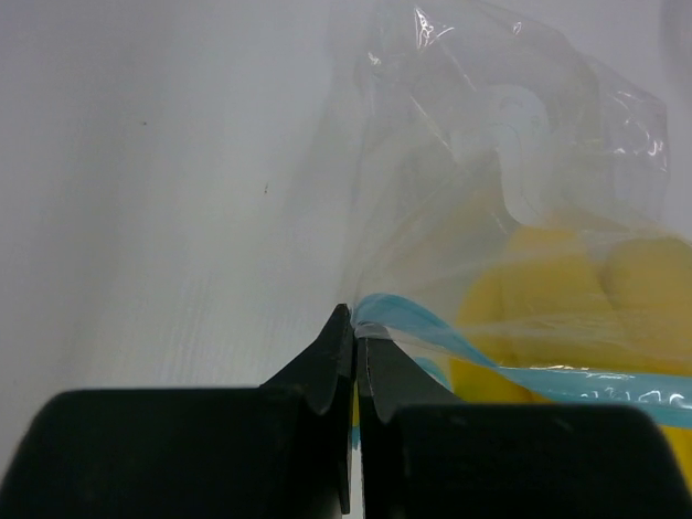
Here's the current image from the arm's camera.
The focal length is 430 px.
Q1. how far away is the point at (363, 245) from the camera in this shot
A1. 0.28 m

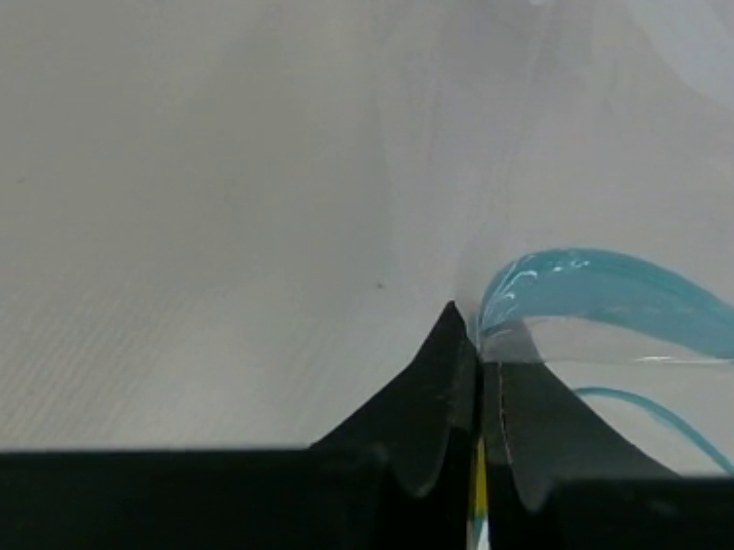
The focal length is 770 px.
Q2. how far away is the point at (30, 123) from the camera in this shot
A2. 0.30 m

